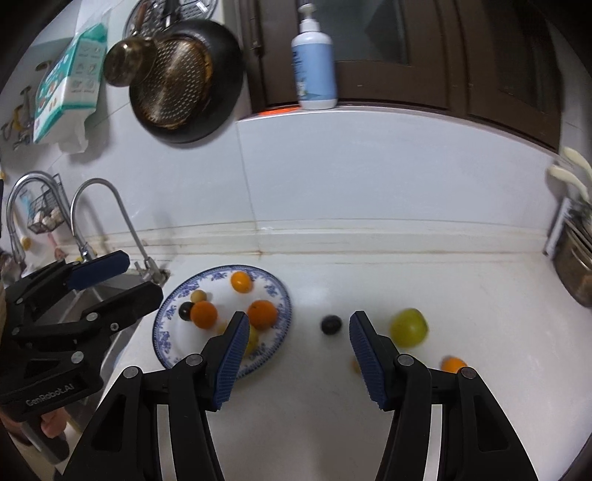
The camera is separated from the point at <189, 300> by 0.348 meters.
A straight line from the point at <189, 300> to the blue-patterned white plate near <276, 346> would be 0.181 meters long.
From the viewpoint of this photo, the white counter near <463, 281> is 0.323 meters away.
